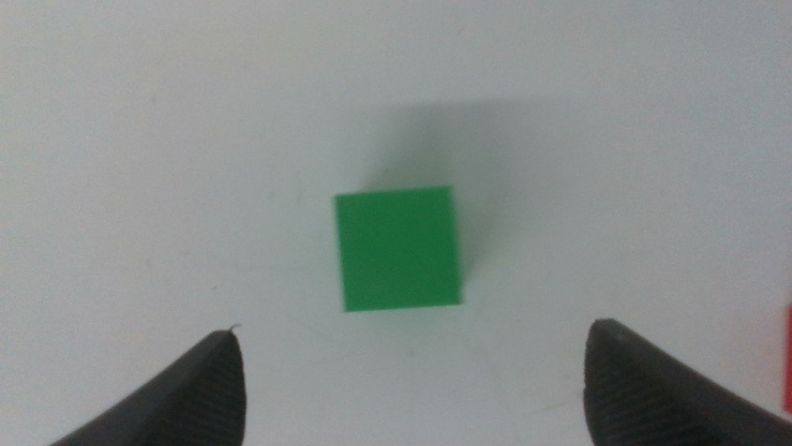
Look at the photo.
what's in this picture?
A green cube on a pale surface, seen from above between two dark gripper fingers, with a bit of something red at the right edge.
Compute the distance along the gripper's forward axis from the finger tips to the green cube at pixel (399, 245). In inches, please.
4.1 in
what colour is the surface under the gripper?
White to light grey
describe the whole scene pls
The camera looks down at a plain whitish surface with a green block near the middle and a soft shadow beside it. Two dark, blurry gripper fingers come in from the bottom left and bottom right. Part of a red object is cut off at the right edge.
